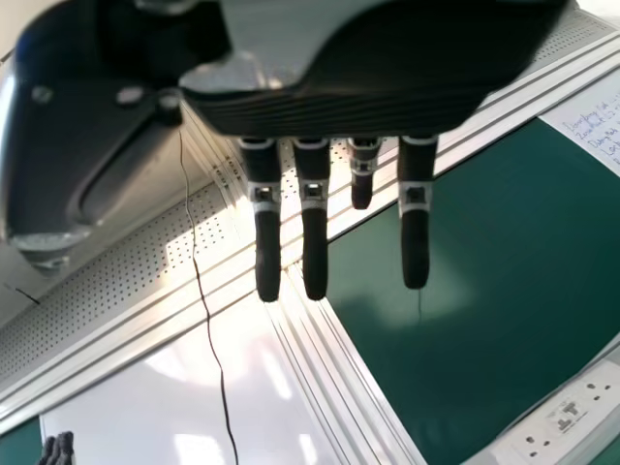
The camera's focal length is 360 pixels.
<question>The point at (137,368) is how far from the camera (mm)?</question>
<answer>671 mm</answer>
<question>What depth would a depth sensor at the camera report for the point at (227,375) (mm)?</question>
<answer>625 mm</answer>
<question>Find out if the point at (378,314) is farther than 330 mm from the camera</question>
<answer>Yep</answer>
